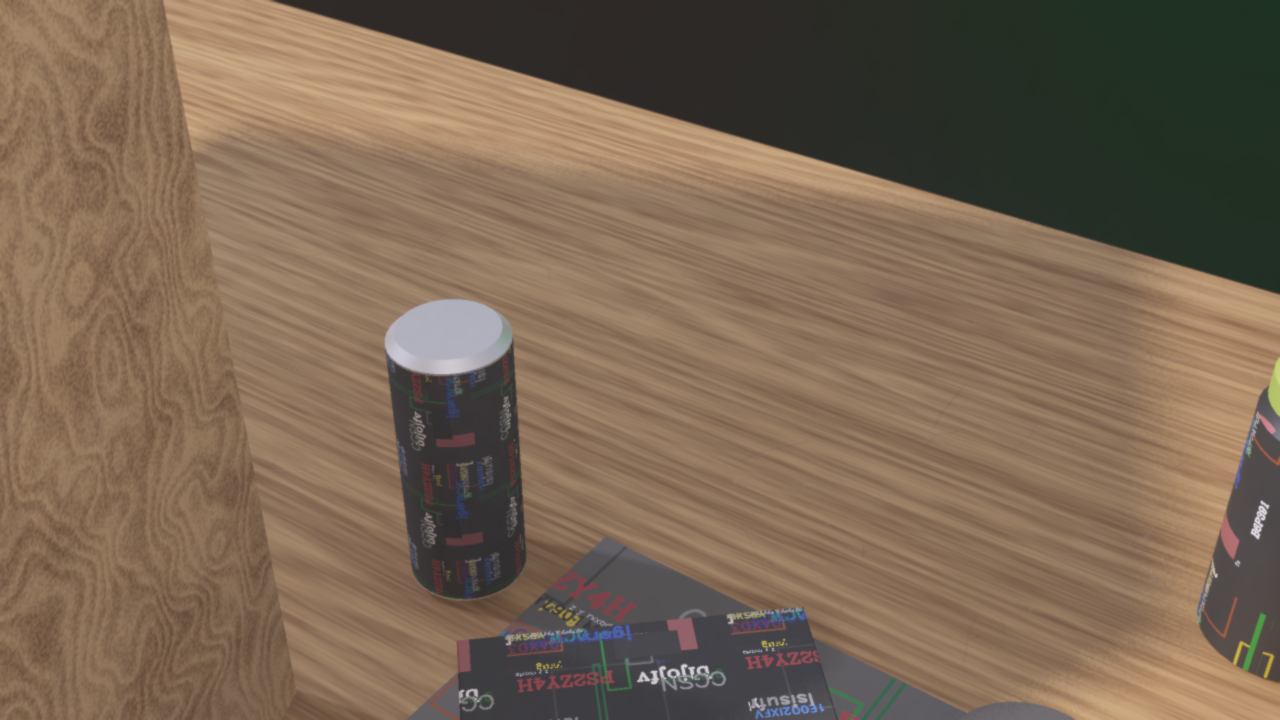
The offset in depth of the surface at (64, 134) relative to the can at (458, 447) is -21 cm.
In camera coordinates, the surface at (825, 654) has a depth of 66 cm.
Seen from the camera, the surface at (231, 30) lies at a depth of 121 cm.
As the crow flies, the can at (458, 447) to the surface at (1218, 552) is 32 cm.
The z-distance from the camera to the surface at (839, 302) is 89 cm.
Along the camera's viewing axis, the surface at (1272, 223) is 236 cm out.
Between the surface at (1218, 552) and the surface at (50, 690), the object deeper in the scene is the surface at (1218, 552).
